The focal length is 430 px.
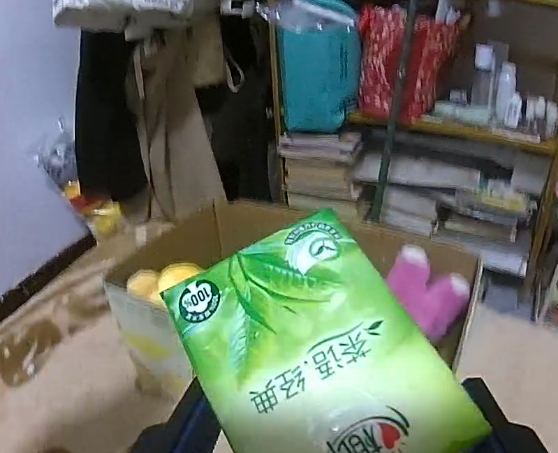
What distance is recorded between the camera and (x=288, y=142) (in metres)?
1.05

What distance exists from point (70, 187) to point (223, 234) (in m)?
0.87

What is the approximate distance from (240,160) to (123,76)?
1.369 ft

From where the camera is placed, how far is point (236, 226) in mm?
396

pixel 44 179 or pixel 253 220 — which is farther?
pixel 44 179

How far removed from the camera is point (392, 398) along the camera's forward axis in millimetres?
83

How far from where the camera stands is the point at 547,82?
2.974ft

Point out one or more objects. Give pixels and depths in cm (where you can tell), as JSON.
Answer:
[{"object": "cardboard box", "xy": [470, 292]}, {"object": "wooden shelf", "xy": [457, 130], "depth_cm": 87.1}, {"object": "green tissue pack", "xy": [327, 369], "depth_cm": 8.9}, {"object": "pink plush", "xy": [428, 292], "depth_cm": 29.5}]

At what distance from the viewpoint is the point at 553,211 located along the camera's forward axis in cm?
83.5

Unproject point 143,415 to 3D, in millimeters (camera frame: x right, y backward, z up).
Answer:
(-115, -315, -149)

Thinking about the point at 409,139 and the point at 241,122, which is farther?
the point at 241,122

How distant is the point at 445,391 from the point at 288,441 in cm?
3.5

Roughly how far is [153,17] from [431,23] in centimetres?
59.4

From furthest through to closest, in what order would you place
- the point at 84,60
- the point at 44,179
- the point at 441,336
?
the point at 44,179, the point at 84,60, the point at 441,336

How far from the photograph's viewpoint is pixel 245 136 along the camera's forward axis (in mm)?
1204

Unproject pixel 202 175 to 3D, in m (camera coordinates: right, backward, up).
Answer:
(-0.204, -1.136, 0.137)

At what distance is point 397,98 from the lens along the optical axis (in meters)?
0.84

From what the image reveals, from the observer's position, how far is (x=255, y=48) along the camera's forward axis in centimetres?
116.0
